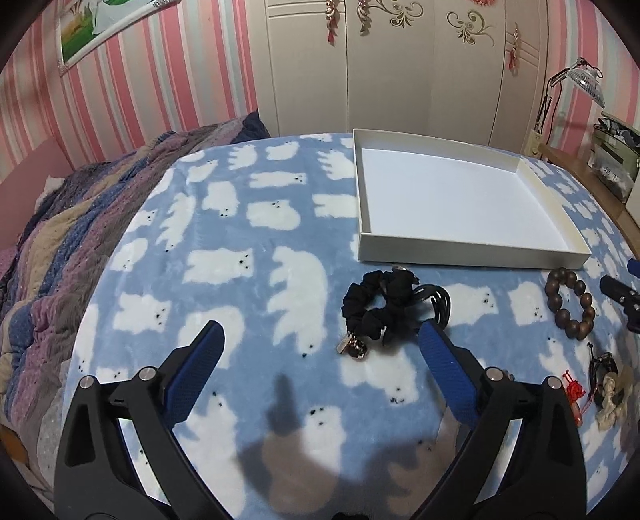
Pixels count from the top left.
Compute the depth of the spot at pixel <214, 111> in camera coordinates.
Around 1.400 m.
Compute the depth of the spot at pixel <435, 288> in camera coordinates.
Around 0.152 m.
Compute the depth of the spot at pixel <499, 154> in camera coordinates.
Around 0.328 m.
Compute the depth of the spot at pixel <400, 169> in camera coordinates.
Around 0.325 m.
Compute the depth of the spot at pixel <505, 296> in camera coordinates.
Around 0.185 m.
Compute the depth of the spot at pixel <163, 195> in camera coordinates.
Around 0.311 m.
